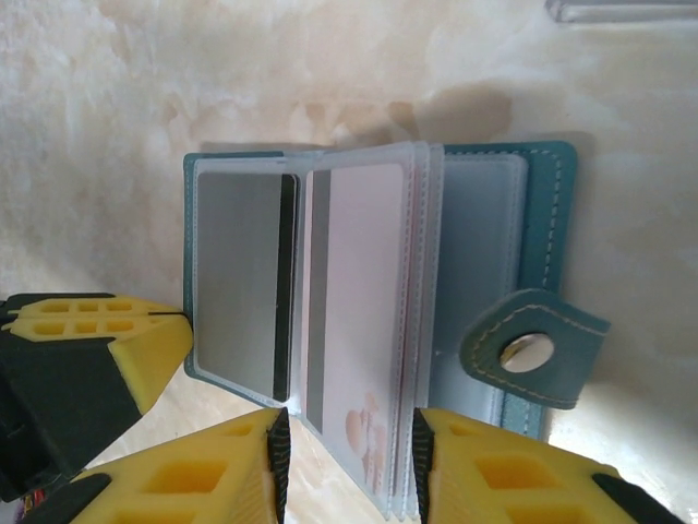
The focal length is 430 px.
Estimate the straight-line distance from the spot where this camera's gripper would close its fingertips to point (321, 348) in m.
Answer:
0.05

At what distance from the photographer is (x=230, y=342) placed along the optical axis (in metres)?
0.18

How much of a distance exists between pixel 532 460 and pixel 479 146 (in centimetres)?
8.2

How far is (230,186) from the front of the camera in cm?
16.9

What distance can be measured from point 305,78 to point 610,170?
0.349 ft

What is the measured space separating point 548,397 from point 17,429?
17.8cm

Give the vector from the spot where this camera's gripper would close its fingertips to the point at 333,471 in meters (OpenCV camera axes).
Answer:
(-0.007, 0.043, 0.071)

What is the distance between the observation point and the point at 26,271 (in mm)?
355

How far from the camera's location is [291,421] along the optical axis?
176mm

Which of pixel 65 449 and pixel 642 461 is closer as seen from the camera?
pixel 642 461

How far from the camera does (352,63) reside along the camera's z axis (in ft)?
0.47

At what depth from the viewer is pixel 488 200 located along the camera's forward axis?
0.382 ft

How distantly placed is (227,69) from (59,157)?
0.19m

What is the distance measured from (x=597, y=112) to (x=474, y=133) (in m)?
0.03

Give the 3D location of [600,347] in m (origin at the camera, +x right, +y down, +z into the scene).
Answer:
(0.061, 0.020, 0.104)

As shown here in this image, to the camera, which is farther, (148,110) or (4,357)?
(148,110)

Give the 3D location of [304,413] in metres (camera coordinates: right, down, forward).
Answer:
(-0.016, 0.051, 0.150)

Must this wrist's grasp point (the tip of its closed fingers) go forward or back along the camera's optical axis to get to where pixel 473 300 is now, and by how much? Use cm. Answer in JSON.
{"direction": "forward", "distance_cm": 2.8}

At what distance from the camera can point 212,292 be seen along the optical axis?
0.18 metres

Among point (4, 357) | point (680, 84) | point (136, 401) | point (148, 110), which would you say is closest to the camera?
point (680, 84)

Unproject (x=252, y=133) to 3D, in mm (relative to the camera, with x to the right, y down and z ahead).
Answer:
(-40, -55, 176)

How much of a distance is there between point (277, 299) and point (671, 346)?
0.12m

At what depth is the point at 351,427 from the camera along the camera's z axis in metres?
0.12

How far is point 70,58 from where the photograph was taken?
0.28m

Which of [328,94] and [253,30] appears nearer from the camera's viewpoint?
[328,94]

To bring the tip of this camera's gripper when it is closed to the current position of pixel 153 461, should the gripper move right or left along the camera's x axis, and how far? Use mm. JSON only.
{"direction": "left", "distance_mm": 32}

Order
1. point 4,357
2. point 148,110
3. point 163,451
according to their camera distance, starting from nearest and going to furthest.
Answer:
point 163,451, point 4,357, point 148,110
